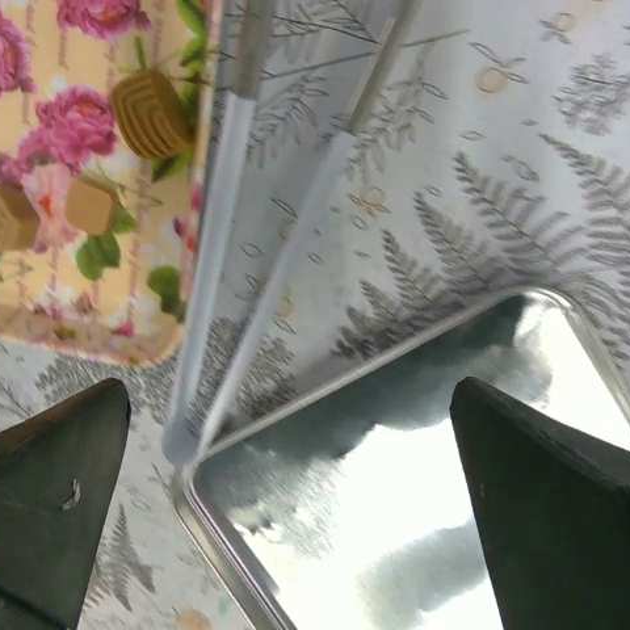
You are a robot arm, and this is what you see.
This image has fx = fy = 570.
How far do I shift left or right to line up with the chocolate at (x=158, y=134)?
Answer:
Left by 0.046 meters
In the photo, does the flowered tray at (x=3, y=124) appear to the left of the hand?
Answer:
Yes
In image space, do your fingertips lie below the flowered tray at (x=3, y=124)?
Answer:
Yes
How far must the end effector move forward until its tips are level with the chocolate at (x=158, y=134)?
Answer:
0.093 meters
